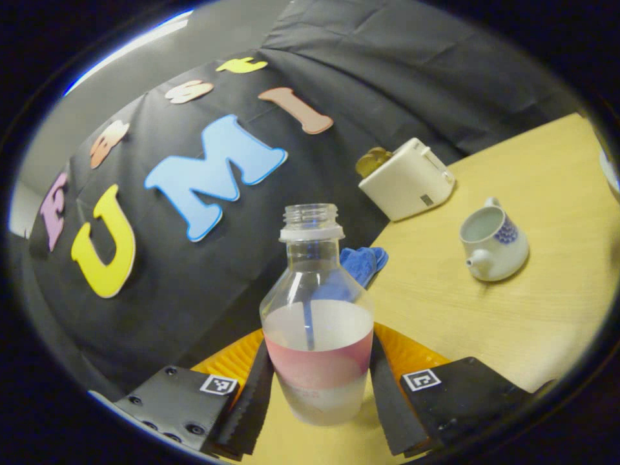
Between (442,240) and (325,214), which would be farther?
(442,240)

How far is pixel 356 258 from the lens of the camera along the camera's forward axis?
482mm

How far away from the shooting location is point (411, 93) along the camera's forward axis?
18.76 inches

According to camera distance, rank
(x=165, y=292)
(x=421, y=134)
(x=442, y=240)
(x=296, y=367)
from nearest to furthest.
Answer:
(x=296, y=367) < (x=442, y=240) < (x=165, y=292) < (x=421, y=134)

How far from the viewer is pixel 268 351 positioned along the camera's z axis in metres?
0.099

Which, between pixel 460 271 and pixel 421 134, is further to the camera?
pixel 421 134

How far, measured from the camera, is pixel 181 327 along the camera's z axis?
16.97 inches

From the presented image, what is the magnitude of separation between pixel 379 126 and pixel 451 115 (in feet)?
0.935

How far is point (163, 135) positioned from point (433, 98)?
0.942 m

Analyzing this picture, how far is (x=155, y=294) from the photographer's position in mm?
428

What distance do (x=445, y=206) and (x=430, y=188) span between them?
61mm

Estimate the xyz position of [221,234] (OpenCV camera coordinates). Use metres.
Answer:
(-0.230, 0.006, 0.499)

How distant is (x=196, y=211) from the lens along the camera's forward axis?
0.487m

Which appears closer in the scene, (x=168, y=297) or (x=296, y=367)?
(x=296, y=367)

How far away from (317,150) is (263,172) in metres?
0.192

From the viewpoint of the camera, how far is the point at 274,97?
61.6 centimetres

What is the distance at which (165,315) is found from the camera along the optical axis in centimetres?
42.5

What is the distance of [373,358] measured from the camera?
0.304 feet

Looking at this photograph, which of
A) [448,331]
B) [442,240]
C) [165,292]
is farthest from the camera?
[165,292]

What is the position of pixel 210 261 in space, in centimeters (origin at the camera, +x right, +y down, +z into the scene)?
(-25.5, 8.3, 48.3)

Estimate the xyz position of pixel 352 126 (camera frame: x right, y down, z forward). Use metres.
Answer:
(0.158, -0.452, 0.665)

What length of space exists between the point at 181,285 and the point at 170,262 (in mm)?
75

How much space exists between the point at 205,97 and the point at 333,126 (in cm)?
52.6
